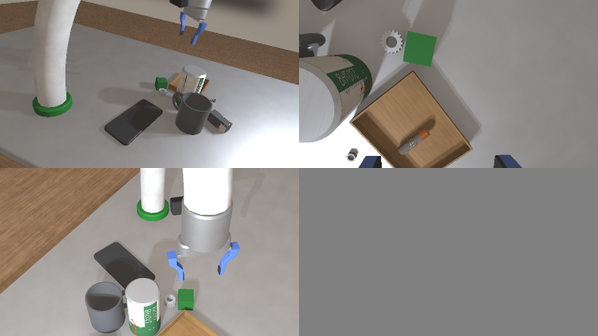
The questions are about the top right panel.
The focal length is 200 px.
TCP move to the block at <419, 48> (L/R, U/D, F/B): Left by 1.2cm, up by 5.9cm, forward by 13.8cm.
the gear from fingertips, gripper axes: Left by 5.3cm, up by 6.6cm, forward by 15.5cm.
fingertip centering move for the can: Left by 9.0cm, up by 2.7cm.
depth at the battery: 27.4cm.
the battery left/right of gripper: Left.
remaining stroke from fingertips to the can: 4.6cm.
